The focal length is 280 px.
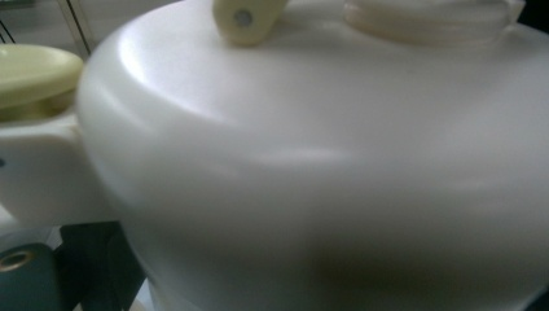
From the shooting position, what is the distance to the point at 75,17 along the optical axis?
1049 millimetres

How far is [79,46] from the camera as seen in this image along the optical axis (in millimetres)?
1100

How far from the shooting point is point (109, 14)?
1.11 m

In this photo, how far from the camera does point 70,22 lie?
1048mm
